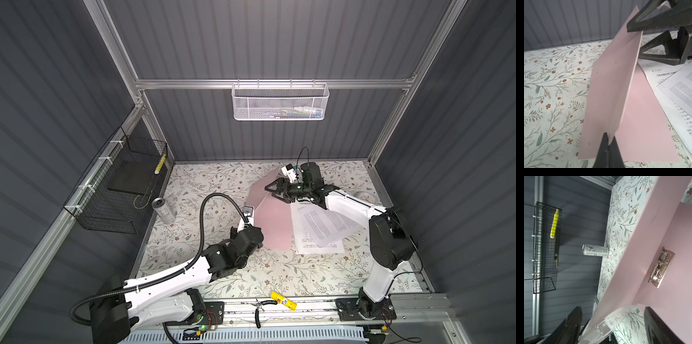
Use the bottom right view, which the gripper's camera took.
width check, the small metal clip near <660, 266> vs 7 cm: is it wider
Nope.
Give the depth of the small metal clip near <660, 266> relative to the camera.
0.245 m.
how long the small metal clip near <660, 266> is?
0.097 m.
